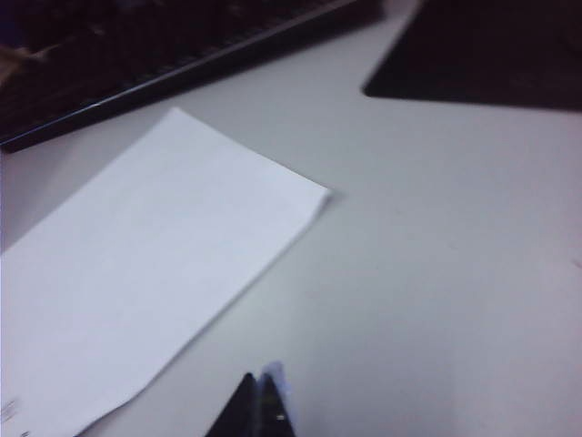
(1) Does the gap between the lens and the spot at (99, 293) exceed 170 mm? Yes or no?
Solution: Yes
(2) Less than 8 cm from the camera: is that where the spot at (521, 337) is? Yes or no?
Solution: No
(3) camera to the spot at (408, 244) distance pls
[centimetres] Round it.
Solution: Around 20 cm.
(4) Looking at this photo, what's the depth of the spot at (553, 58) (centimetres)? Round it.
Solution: That's 24 cm.
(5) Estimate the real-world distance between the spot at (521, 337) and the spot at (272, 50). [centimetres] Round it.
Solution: I get 31 cm.
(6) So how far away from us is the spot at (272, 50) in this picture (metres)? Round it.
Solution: Maybe 0.37 m.
